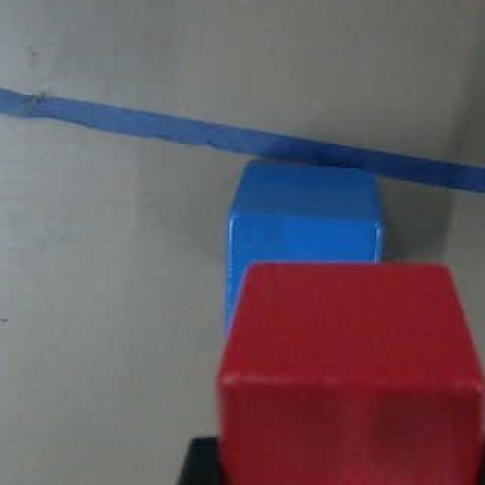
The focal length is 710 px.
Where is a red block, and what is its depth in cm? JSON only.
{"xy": [352, 386], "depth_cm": 12.8}
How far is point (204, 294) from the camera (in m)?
0.290
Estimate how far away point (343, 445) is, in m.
0.132
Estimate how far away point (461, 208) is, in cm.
27.0
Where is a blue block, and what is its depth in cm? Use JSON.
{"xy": [294, 213], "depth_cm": 22.4}
